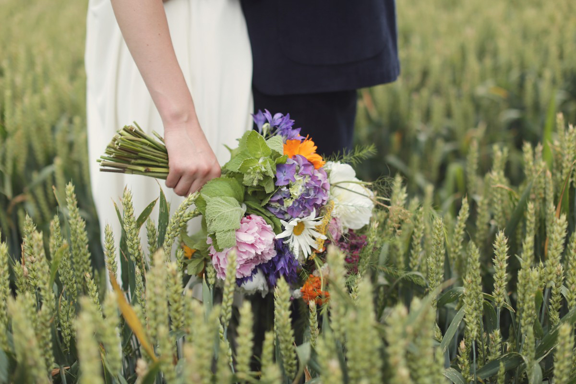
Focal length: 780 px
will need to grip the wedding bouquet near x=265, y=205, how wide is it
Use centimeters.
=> 27.1 cm
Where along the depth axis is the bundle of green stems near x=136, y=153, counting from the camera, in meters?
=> 1.272 m
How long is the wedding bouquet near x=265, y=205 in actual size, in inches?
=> 17.1 in
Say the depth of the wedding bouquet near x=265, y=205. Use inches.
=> 49.6 in
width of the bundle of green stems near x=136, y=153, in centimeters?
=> 8.0 cm
